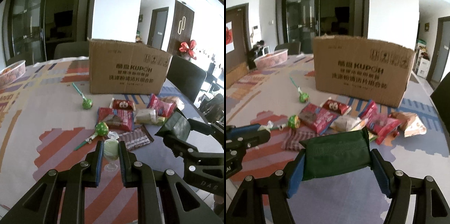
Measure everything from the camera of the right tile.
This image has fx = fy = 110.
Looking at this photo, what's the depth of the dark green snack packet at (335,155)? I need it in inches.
That's 4.0 inches.
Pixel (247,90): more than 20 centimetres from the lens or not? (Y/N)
Y.
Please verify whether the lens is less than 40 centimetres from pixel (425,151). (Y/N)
Y.
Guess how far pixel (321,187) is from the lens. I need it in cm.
Close to 13.0 centimetres.
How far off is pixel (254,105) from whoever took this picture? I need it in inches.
Roughly 10.9 inches.
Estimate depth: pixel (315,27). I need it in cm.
Its depth is about 133.2 centimetres.
